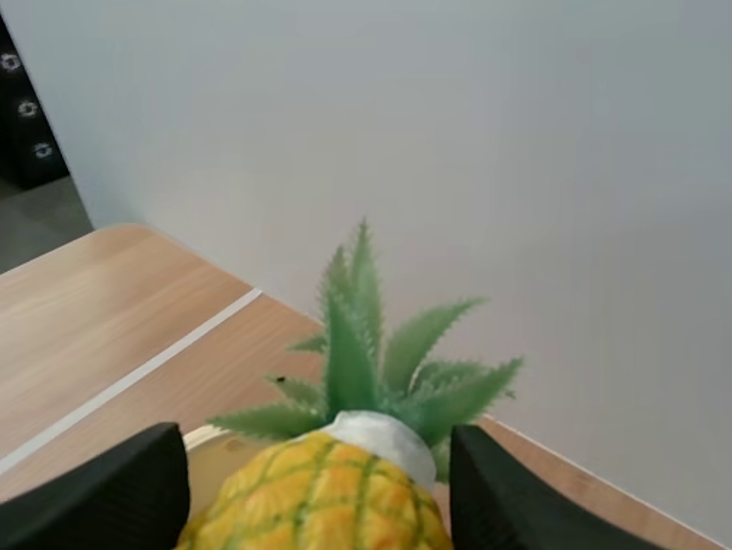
### Give me the depth of the spot at pixel column 329, row 229. (in millimetres)
450 mm

### what depth is the spot at pixel column 206, row 403 at
(in millimetres)
449 mm

### How far does the camera sit from the spot at pixel column 152, row 309 (millimetres)?
537 mm

### 600 mm: is the spot at pixel column 381, row 74 farther than that from the camera? Yes or no?
no

### Does the spot at pixel column 454, row 284 sit beyond the 800 mm mark from the camera? Yes or no?
no

### Verify: the spot at pixel column 91, row 29 has smaller depth from the camera than the spot at pixel column 619, row 261. Yes or no?
no

### Tell me the distance between the spot at pixel column 152, row 309 and the spot at pixel column 454, row 284. (in millimetres)
303 mm

